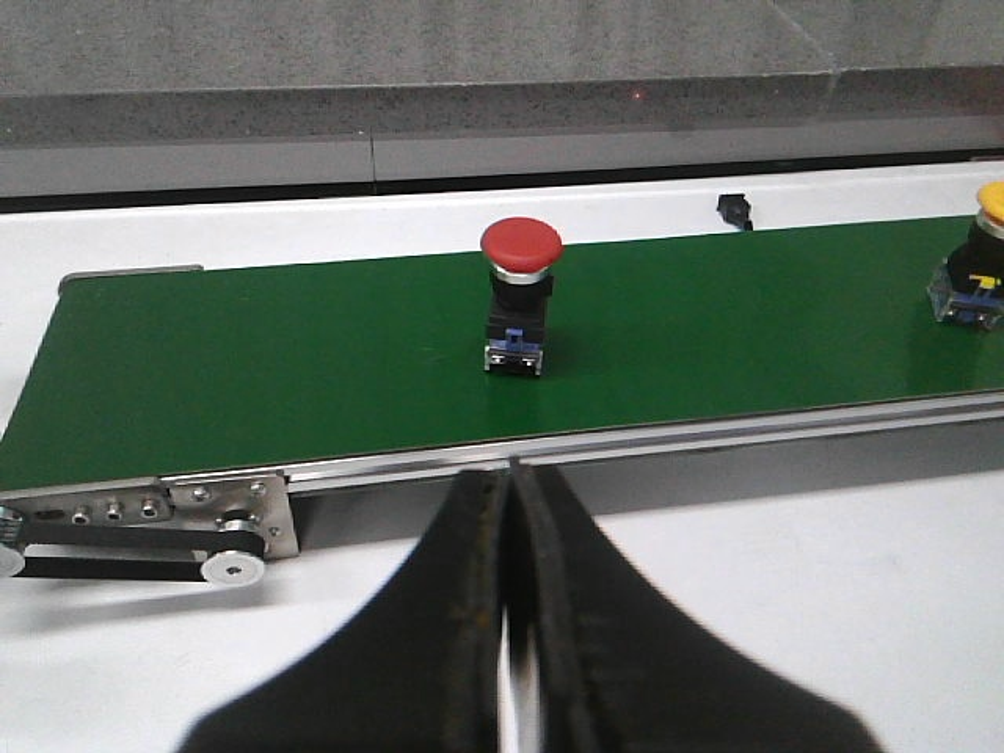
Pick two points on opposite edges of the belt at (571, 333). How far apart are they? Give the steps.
Actual span ≈ 48.2 cm
Edge pixels: (25, 386), (923, 299)
Apparent span = √((923 - 25)² + (386 - 299)²) = 902 px
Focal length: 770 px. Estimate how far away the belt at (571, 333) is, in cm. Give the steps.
Depth = focal length × actual span / apparent span = 770 × 48.2 / 902 = 41.1 cm
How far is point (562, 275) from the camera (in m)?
0.456
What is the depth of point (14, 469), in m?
0.342
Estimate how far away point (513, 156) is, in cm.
63.4
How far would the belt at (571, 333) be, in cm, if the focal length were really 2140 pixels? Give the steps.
Depth = focal length × actual span / apparent span = 2140 × 48.2 / 902 = 114.4 cm
